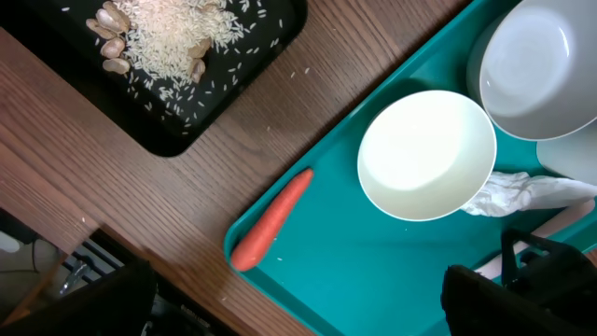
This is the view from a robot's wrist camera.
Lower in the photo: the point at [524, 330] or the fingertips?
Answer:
The point at [524, 330]
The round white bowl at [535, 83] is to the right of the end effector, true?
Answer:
Yes
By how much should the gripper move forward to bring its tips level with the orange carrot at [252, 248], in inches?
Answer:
6.9 in
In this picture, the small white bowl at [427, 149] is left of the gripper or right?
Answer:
Right
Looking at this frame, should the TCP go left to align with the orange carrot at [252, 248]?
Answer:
Yes
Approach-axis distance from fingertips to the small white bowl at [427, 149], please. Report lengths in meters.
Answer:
0.207 m
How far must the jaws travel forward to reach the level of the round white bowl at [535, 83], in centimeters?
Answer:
21.7 cm
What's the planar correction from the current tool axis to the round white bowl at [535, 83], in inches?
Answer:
Right: 8.7 in; up: 0.8 in
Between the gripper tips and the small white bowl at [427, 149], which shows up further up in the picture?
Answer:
The small white bowl at [427, 149]
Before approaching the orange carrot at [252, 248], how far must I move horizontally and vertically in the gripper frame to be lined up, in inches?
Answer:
Left: 1.9 in; down: 5.6 in
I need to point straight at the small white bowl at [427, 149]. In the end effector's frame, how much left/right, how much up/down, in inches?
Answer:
Right: 5.0 in; down: 1.7 in
